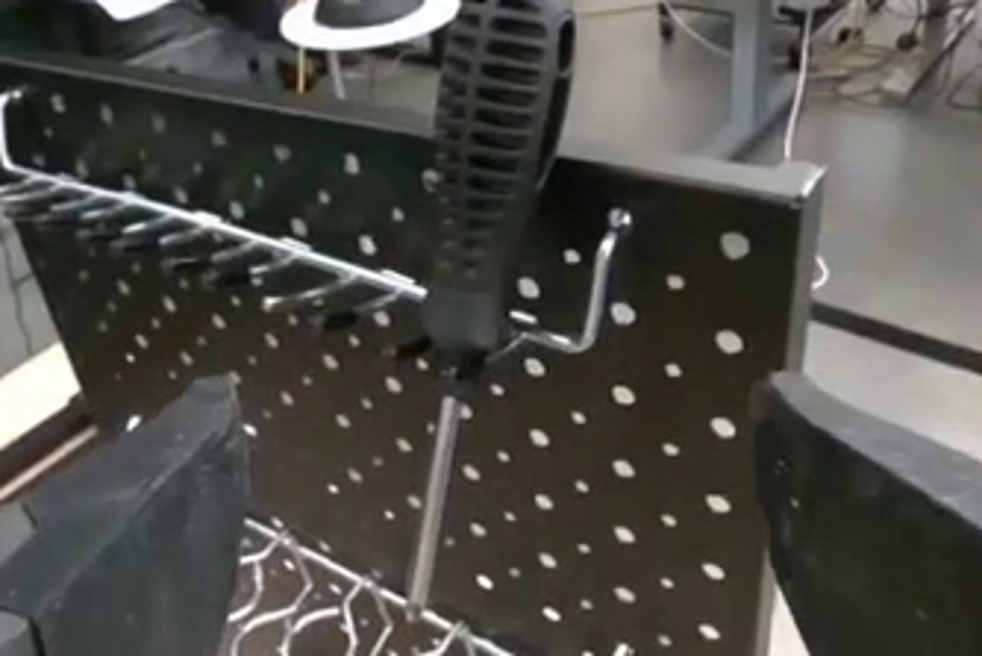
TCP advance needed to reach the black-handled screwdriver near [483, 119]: 99 millimetres
